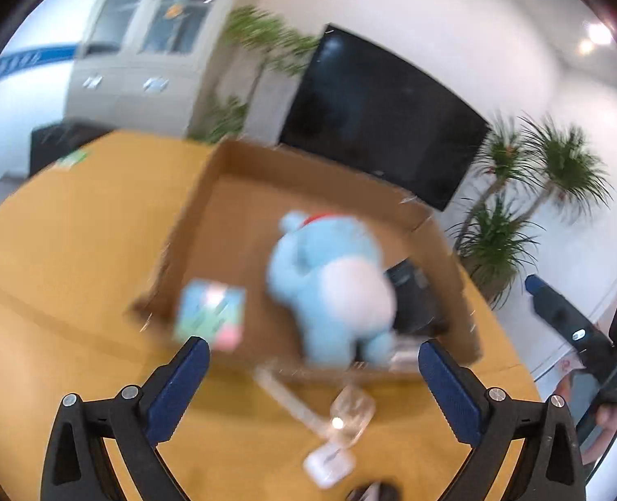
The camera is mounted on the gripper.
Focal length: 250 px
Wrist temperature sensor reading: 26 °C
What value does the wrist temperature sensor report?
The wrist temperature sensor reports 26 °C.
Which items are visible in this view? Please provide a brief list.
Plush toy, cardboard box, table, screen, plants, cabinet, gripper fingers
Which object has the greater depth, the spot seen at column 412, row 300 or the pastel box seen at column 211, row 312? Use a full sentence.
Of the two, the spot seen at column 412, row 300 and the pastel box seen at column 211, row 312, the farther is the spot seen at column 412, row 300.
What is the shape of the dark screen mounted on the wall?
The screen is rectangular.
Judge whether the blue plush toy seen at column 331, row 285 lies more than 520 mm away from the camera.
no
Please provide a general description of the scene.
An open cardboard box containing a light blue plush toy and other items rests on a yellowish table in an indoor room. Behind it are a dark screen, green plants and a pale cabinet. Black gripper fingers with blue pads extend into the foreground.
